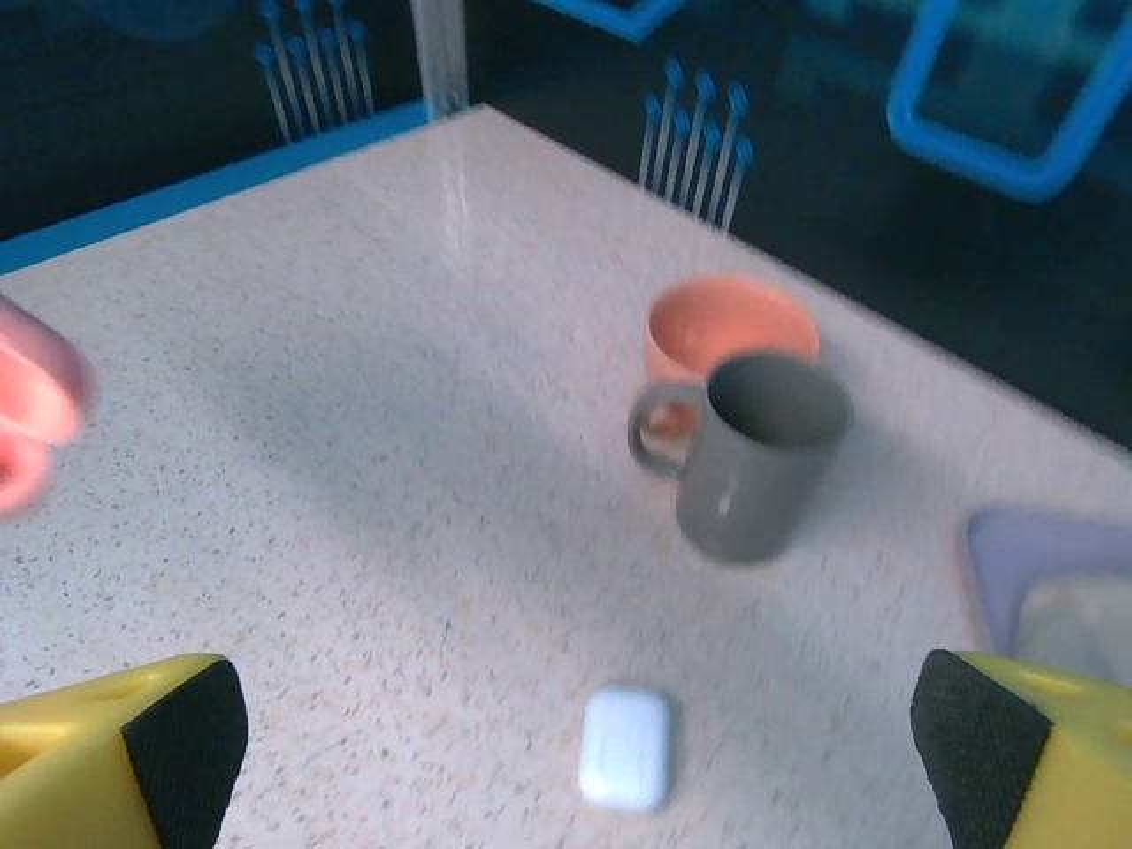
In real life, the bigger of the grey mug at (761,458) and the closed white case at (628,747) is the grey mug.
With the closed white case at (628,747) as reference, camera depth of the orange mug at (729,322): farther.
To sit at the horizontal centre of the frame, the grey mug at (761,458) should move left.
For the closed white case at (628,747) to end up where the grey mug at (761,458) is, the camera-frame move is 68 millimeters to the right, 141 millimeters up and 14 millimeters forward.
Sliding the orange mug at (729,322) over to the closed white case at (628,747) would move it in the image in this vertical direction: down.
